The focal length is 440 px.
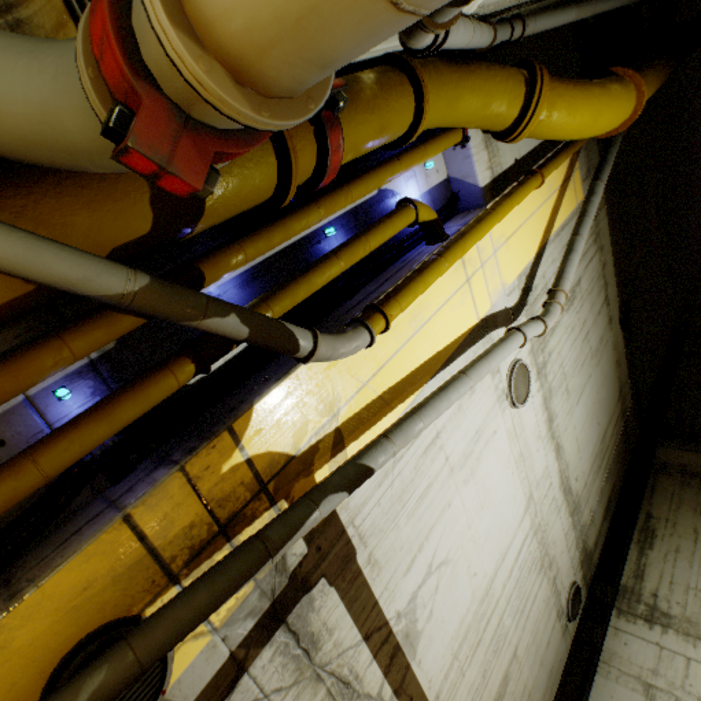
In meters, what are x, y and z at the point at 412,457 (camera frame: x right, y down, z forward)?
(0.72, 1.28, 5.29)

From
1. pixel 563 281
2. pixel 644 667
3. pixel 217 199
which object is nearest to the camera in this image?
pixel 217 199

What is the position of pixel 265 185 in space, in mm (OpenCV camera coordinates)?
(-683, -1310, 3458)

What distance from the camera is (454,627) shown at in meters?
6.10

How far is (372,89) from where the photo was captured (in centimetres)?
427

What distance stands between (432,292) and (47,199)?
4212 millimetres

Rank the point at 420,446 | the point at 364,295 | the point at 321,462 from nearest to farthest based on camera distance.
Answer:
1. the point at 321,462
2. the point at 364,295
3. the point at 420,446

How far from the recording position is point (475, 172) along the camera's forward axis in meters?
6.38

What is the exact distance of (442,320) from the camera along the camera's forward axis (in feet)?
18.8

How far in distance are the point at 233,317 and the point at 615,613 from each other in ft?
38.1

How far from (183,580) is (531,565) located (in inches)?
274

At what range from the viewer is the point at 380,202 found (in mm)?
5482

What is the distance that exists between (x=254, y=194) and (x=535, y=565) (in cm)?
815

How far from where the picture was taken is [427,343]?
549 cm

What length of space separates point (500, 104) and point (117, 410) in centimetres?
565

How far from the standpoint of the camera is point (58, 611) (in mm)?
2582

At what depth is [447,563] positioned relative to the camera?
5.94 m

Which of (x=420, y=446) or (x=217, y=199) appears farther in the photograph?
(x=420, y=446)

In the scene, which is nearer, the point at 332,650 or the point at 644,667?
the point at 332,650

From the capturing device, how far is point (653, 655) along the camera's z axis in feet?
30.6

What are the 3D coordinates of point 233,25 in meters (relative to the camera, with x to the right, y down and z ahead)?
(-0.28, -0.79, 1.05)

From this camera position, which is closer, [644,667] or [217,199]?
[217,199]

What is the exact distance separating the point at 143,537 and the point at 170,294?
5.56 feet
